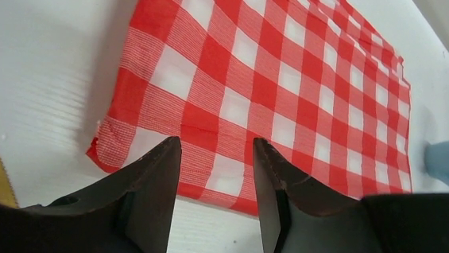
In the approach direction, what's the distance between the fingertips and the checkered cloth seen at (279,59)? 14 cm
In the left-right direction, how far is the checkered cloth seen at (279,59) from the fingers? Right 5 cm
